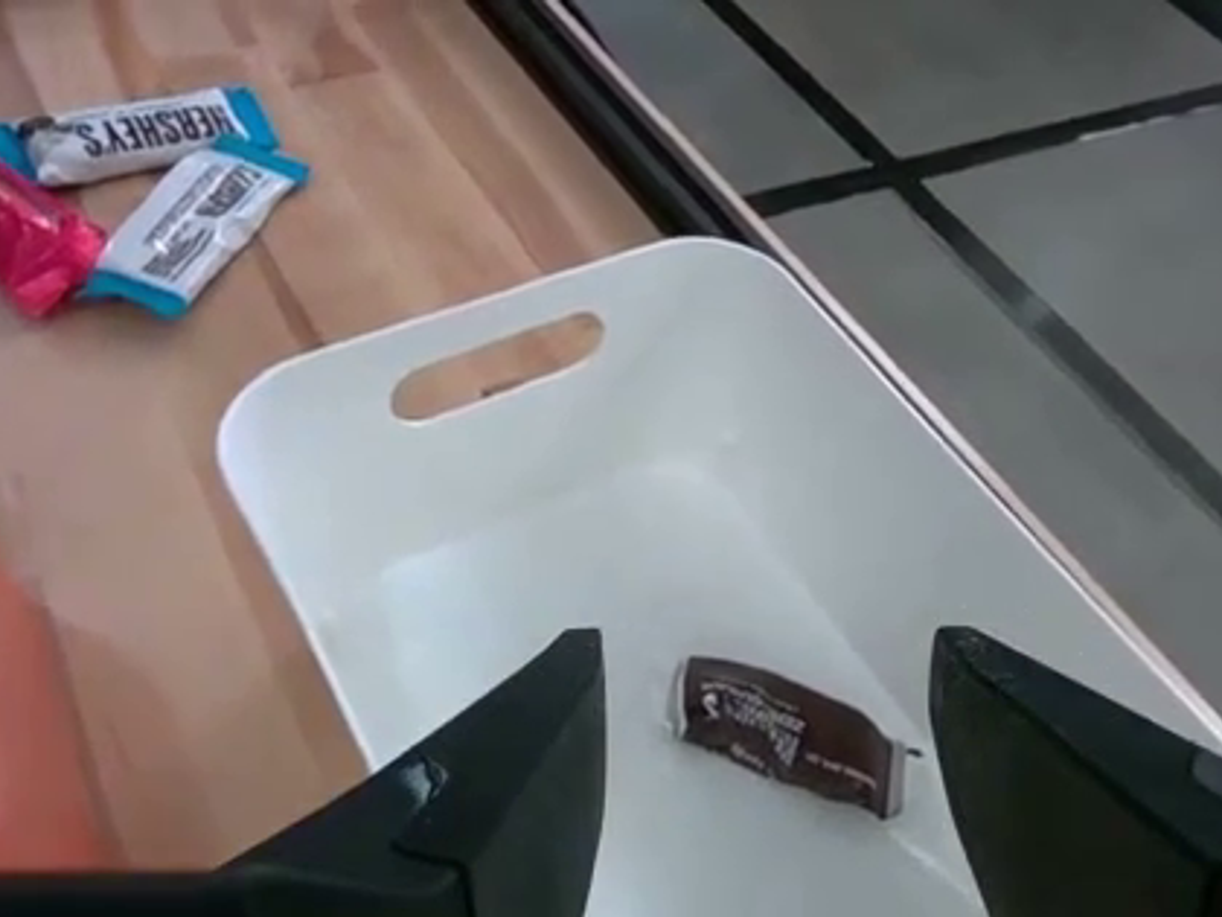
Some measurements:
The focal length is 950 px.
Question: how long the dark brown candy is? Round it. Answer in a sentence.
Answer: It measures roughly 6 centimetres.

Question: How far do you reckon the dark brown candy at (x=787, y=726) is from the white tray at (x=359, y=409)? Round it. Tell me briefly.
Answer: Close to 13 centimetres.

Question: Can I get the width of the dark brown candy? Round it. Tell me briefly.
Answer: Maybe 2 centimetres.

